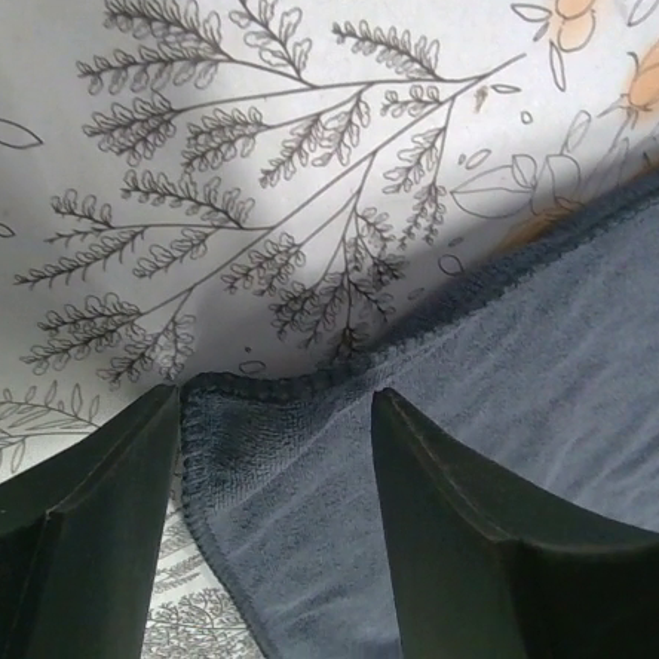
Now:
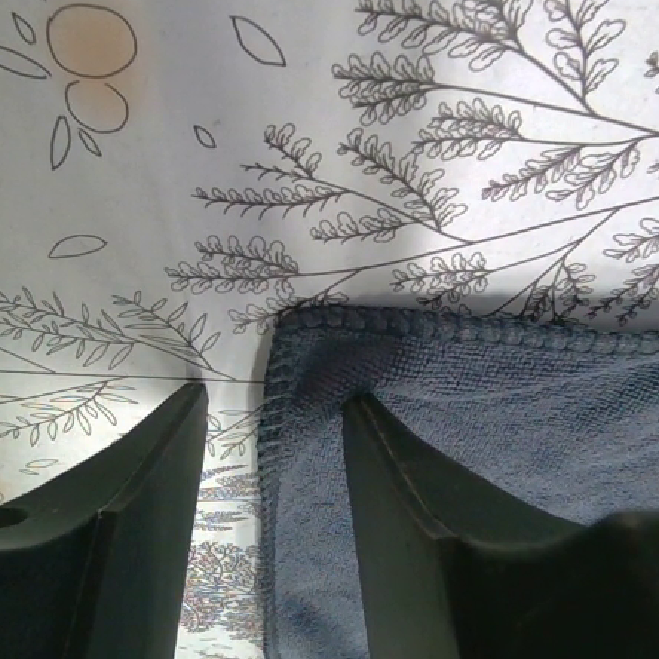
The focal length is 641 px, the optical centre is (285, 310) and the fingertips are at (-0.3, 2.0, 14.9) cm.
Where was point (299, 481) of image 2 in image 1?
[238, 521]
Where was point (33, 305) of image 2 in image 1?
out of view
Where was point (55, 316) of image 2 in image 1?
out of view
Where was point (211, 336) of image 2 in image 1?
[92, 401]
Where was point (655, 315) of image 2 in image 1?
[451, 225]
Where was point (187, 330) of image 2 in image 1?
[68, 405]
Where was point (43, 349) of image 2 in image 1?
out of view
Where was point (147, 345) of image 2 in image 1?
[37, 435]
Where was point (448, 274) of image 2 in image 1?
[268, 261]
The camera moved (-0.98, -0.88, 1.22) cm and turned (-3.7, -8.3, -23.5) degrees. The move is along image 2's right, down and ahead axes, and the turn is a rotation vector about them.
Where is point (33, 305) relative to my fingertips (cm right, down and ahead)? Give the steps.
Same point in image 1: out of view, so can't triangulate
Depth by eye ≈ 13.0 cm
Right of the camera = (x − centre x) × depth / focal length = (33 − 285) × 13.0 / 641 = -5.1 cm
Down from the camera = (y − centre y) × depth / focal length = (305 − 310) × 13.0 / 641 = -0.1 cm
From the fingertips = (right, down, depth) − fingertips = (-5.1, -0.1, 13.0) − (-0.3, 2.0, 14.9) = (-4.8, -2.1, -1.9) cm
Would closing now pinch that exact spot? no
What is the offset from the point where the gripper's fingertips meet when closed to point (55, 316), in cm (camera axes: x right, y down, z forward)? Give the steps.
Same point in image 1: out of view, so can't triangulate
Depth by eye ≈ 13.3 cm
Right of the camera = (x − centre x) × depth / focal length = (55 − 285) × 13.3 / 641 = -4.8 cm
Down from the camera = (y − centre y) × depth / focal length = (316 − 310) × 13.3 / 641 = 0.1 cm
From the fingertips = (right, down, depth) − fingertips = (-4.8, 0.1, 13.3) − (-0.3, 2.0, 14.9) = (-4.5, -1.9, -1.6) cm
Would closing now pinch that exact spot? no
